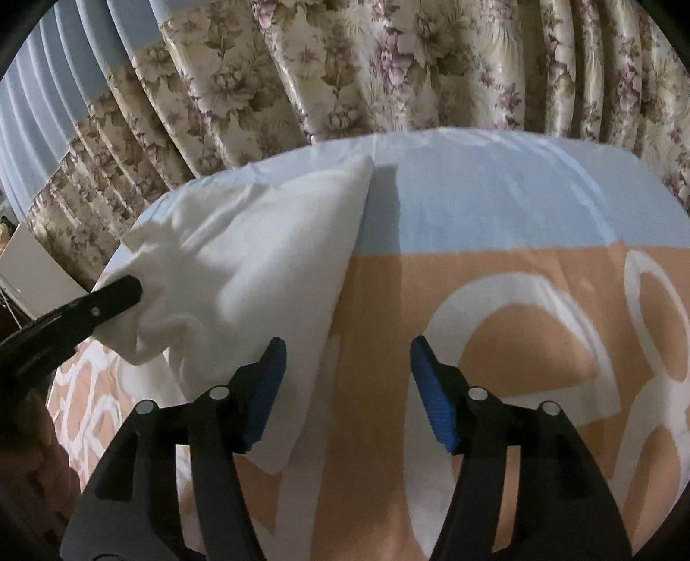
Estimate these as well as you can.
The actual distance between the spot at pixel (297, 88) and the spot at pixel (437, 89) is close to 30.4 centimetres.
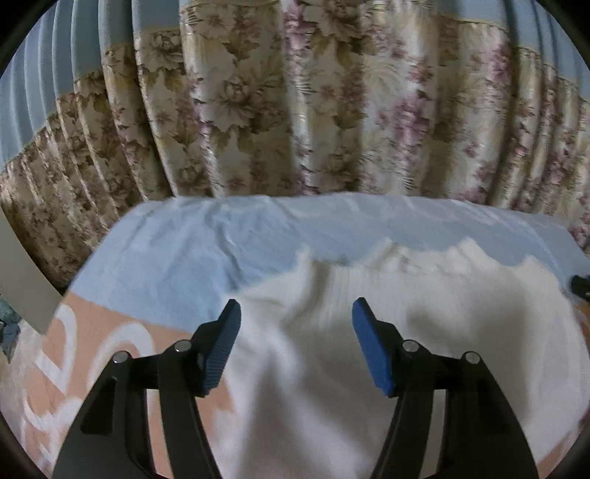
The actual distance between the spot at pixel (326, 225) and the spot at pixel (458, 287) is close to 18.2 centimetres.
